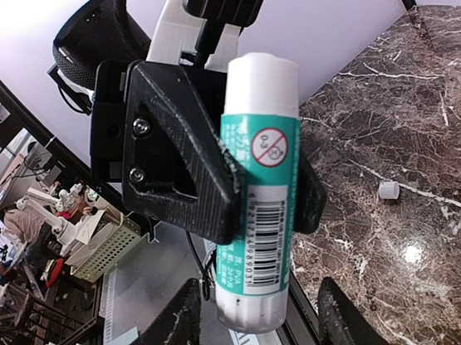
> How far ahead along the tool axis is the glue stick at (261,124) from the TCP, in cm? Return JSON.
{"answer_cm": 0.6}
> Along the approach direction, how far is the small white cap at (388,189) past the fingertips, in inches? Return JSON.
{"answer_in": 9.0}
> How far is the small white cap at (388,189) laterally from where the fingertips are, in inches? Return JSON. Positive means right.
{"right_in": 6.8}
